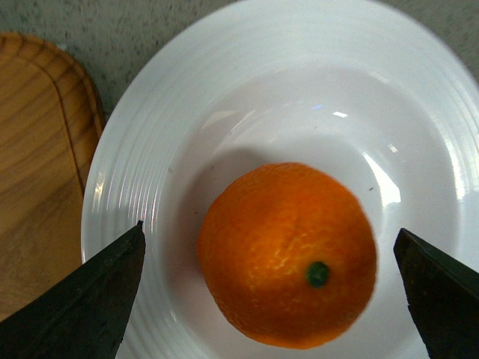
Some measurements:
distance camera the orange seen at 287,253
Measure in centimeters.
9.2 cm
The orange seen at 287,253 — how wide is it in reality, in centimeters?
6.1 cm
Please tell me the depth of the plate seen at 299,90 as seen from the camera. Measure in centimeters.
14.9 cm
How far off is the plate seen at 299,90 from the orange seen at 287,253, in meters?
0.090 m
